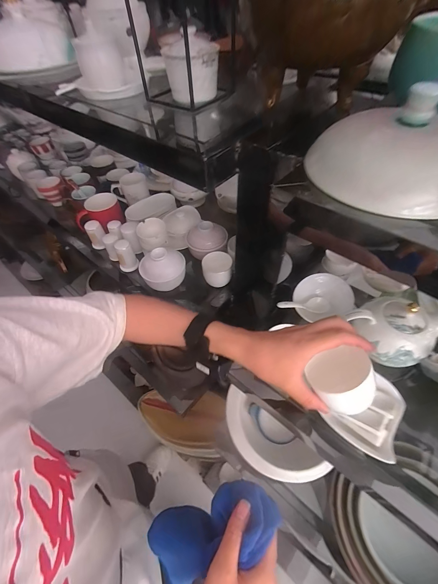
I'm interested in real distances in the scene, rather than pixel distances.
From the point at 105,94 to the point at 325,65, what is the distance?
1.271 ft

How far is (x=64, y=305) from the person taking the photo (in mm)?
315

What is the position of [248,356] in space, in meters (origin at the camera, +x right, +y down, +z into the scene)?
(0.035, 0.078, 0.315)

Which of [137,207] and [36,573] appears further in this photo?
[137,207]

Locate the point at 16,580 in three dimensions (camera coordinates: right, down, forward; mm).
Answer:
(-133, 189, 171)

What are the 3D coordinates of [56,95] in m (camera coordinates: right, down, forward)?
(-0.326, -0.394, 0.522)

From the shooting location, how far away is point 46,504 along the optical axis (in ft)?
0.698

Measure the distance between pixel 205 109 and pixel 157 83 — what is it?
0.650ft

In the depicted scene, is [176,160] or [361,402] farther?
[176,160]

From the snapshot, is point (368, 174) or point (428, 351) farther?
point (428, 351)

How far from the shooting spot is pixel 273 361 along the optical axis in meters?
0.302

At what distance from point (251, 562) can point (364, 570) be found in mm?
474

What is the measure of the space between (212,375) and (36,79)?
2.725 ft

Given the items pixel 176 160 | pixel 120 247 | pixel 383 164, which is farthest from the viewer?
pixel 120 247

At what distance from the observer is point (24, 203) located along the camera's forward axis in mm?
1146

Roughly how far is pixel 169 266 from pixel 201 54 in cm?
37.6

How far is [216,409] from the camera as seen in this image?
1.093 metres

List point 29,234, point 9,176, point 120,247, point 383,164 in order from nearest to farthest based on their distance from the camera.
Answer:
1. point 383,164
2. point 120,247
3. point 9,176
4. point 29,234

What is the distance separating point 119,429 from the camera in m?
1.281

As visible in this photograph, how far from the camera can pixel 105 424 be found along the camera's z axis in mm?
1309

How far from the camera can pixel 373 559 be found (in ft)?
1.720

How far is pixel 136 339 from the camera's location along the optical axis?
0.394 metres

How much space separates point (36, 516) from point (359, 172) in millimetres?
437
